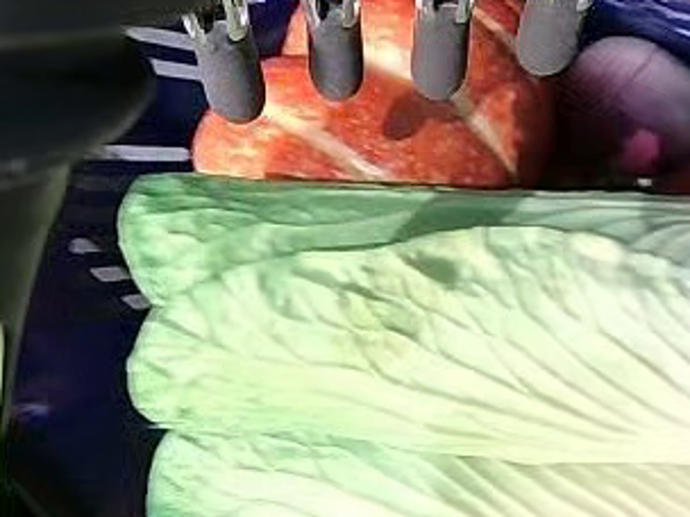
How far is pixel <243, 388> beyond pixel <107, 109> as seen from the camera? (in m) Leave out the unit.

0.105

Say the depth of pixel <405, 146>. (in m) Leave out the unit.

0.269

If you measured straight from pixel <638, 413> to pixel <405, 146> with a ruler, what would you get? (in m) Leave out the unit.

0.143

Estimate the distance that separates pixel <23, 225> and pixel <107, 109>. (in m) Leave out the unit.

0.016

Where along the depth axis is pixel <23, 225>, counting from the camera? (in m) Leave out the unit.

0.073

